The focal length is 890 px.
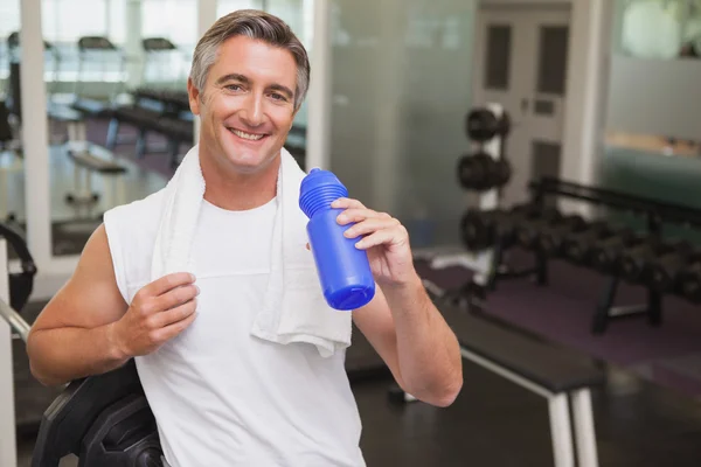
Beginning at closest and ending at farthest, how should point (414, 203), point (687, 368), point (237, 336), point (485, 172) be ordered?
point (237, 336) < point (687, 368) < point (485, 172) < point (414, 203)

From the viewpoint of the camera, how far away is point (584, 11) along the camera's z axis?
5.11 meters

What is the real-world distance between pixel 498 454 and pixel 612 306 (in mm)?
1708

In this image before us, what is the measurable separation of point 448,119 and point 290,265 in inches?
163

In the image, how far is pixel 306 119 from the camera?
15.3ft

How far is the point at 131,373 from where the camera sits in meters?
1.10

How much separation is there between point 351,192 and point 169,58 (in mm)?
1228

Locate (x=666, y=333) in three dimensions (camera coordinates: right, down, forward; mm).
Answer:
(1377, 435, 3887)

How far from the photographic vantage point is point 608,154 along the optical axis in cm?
516

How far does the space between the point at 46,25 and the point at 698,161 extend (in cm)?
328

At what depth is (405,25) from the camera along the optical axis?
4.82 metres

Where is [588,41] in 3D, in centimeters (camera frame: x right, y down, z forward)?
(136, -110, 511)

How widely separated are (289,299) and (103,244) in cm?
23

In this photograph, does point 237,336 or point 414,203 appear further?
point 414,203

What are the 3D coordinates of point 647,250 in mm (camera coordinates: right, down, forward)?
(1228, 70, 3684)

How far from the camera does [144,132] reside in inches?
181

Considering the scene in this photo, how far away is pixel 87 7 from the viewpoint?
4.07m

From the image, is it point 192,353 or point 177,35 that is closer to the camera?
point 192,353

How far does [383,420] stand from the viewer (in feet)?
9.65

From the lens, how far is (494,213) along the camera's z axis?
4.32 meters

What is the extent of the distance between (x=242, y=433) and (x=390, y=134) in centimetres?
402

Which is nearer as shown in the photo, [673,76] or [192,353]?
[192,353]

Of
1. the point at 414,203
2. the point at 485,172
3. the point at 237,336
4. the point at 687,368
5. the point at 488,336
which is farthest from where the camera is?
the point at 414,203
